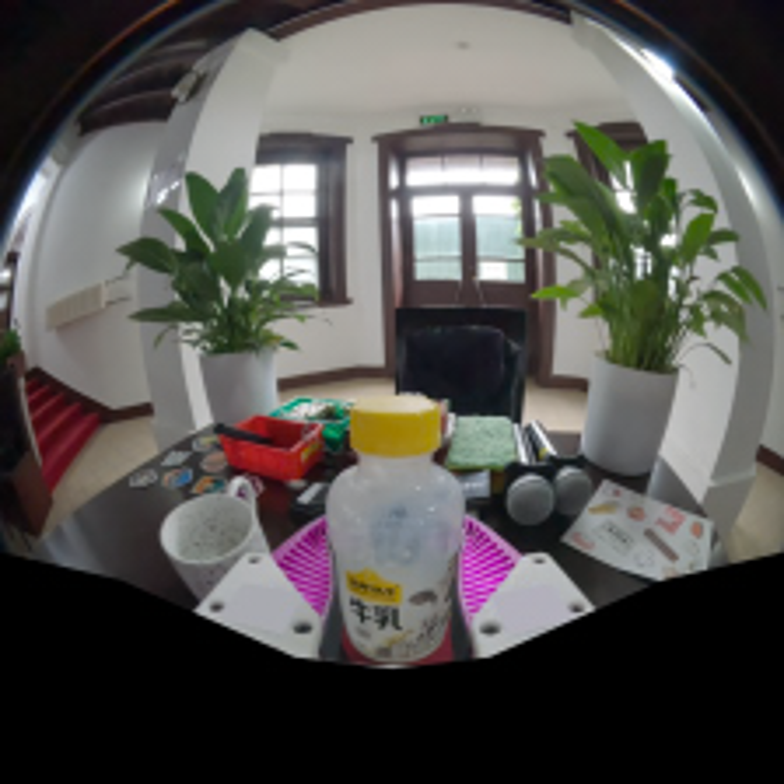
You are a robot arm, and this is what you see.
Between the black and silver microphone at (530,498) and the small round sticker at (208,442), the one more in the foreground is the black and silver microphone.
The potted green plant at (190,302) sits 44 centimetres from the camera.
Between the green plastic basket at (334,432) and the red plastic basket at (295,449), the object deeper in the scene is the green plastic basket.
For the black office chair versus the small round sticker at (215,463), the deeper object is the black office chair.
